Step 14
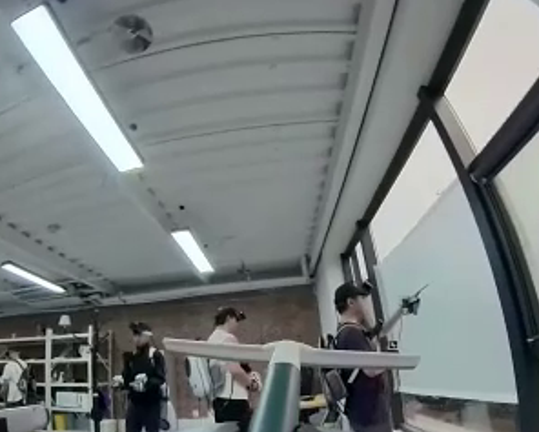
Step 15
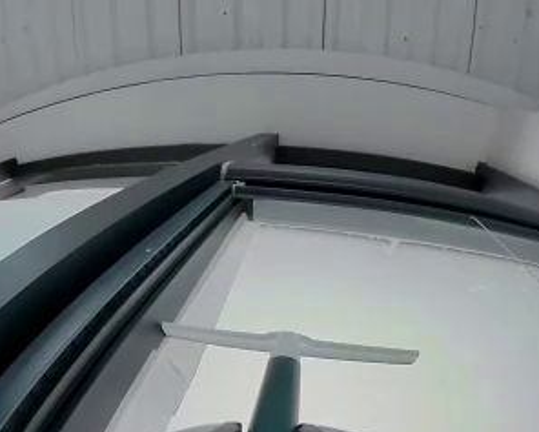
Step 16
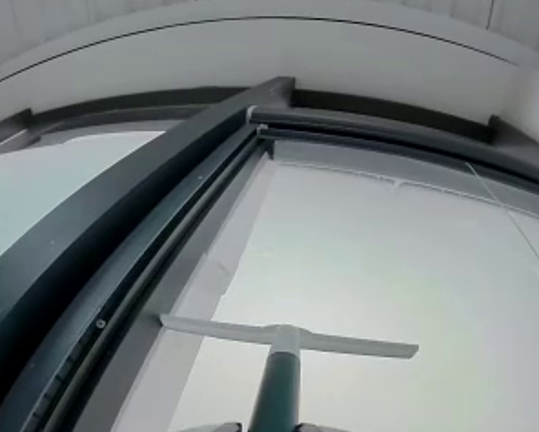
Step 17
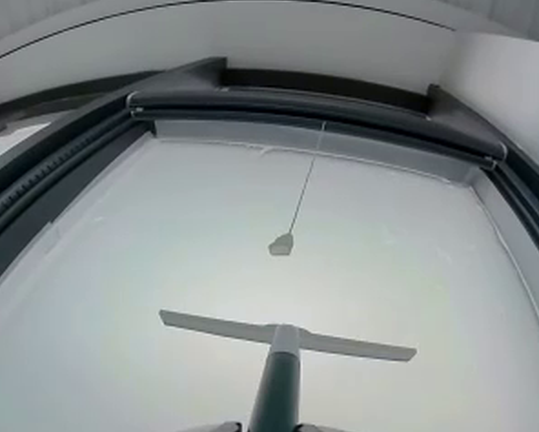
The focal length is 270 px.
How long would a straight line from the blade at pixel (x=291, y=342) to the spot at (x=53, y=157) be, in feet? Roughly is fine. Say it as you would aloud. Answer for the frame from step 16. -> three feet
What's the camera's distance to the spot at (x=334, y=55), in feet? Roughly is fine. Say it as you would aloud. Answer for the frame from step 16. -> four feet
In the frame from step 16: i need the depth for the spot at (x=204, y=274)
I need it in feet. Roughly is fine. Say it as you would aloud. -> one foot
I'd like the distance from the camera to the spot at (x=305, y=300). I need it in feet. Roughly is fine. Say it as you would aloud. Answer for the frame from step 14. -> fourteen feet
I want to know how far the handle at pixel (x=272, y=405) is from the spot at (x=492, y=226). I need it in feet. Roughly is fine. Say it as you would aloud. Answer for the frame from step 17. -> two feet
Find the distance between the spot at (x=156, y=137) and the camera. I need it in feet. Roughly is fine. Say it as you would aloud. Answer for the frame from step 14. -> seven feet
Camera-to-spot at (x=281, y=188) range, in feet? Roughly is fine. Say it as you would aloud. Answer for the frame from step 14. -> nine feet
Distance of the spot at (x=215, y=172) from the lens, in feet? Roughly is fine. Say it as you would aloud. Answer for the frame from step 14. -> eight feet
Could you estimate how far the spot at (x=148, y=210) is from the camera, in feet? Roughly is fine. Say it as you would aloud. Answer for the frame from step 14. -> eight feet
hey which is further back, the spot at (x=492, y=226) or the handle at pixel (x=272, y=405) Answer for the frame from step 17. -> the spot at (x=492, y=226)
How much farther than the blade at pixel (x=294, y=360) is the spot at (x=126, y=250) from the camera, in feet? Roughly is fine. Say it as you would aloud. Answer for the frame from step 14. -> eleven feet
